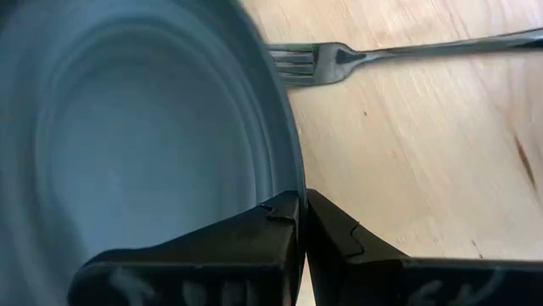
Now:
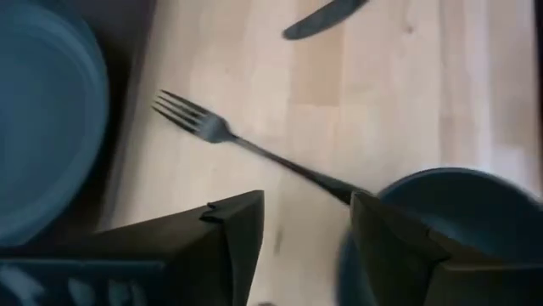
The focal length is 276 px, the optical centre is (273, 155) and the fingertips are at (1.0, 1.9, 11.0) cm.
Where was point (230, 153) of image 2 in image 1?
[368, 81]
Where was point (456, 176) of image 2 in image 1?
out of view
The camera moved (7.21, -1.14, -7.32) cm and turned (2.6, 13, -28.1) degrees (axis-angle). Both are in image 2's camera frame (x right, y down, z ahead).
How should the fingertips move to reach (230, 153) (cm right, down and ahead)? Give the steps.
Match in image 1: (368, 81)
Lens distortion: small
Corrected for the turn = (368, 81) rotated by (-2.6, -13, 28.1) degrees = (323, 133)
Shift in x = 323 - 230 = 93 px
Pixels from centre = 323 - 273 = 50 px
Depth = (focal length · move right - pixels from centre · move ahead) / shift = (276 · 7.21 - 50 · (-7.32)) / 93 = (1989.96 - (-366)) / 93 = 2355.96 / 93 = 25.3 cm
Right of the camera = (x - centre x) · depth / focal length = (230 - 273) · 25.3 / 276 = -3.9 cm
Down from the camera = (y - centre y) · depth / focal length = (153 - 155) · 25.3 / 276 = -0.2 cm
Offset = (right, down, depth) - fingertips = (-3.9, -0.2, 25.3) - (1.0, 1.9, 11.0) = (-4.9, -2.1, 14.3) cm
Would the fingertips close on that exact spot? no
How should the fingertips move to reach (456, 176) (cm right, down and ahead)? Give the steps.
Match in image 1: out of view, so can't triangulate
Depth by eye ≈ 18.0 cm
Right of the camera ≈ 12.1 cm
Down from the camera ≈ 1.4 cm
Offset = (right, down, depth) - fingertips = (12.1, 1.4, 18.0) - (1.0, 1.9, 11.0) = (11.1, -0.5, 7.0) cm
Would the fingertips close on that exact spot? no
